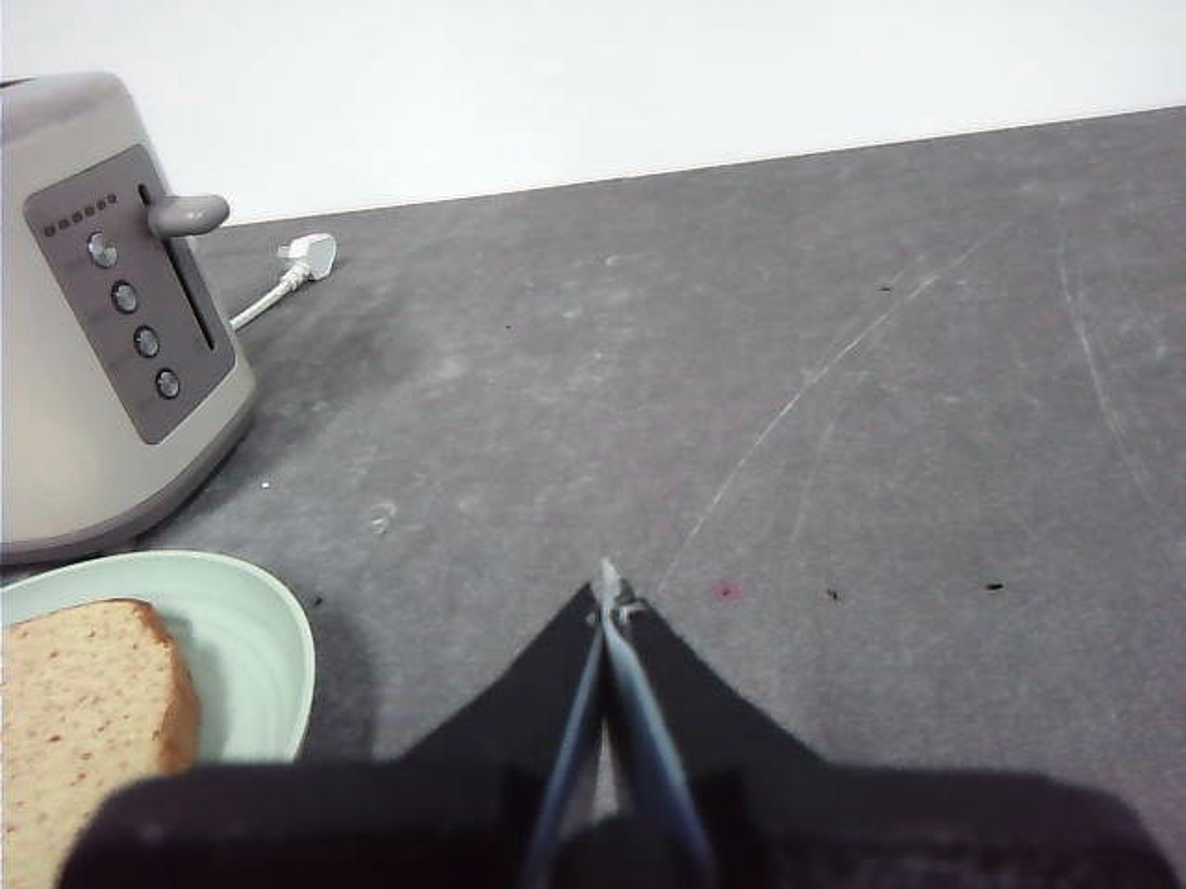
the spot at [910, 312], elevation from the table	0.0 cm
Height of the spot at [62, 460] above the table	5.9 cm
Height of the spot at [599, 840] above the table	12.5 cm
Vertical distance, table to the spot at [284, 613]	2.4 cm
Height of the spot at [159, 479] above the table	3.0 cm
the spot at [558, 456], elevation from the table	0.0 cm
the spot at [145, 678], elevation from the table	2.4 cm
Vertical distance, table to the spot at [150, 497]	2.6 cm
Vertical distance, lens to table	21.4 cm
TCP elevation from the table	12.3 cm
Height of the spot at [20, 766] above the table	2.4 cm
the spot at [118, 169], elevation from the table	15.0 cm
